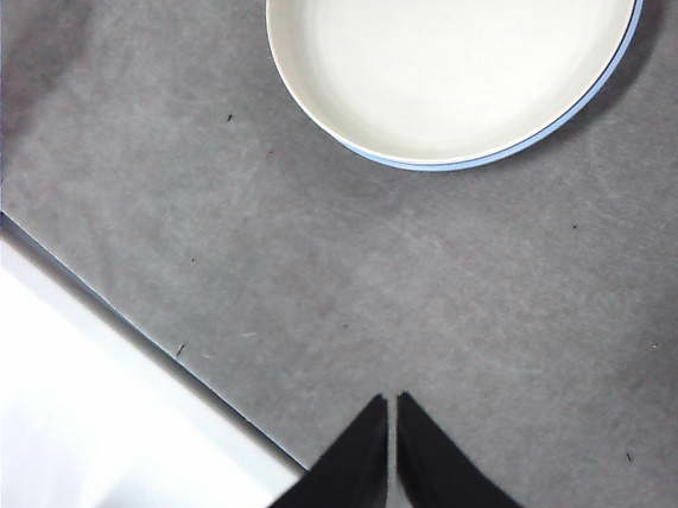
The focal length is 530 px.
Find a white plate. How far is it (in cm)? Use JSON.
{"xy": [451, 65], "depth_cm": 32.0}
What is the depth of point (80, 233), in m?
0.390
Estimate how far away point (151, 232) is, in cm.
37.1
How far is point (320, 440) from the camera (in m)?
0.310
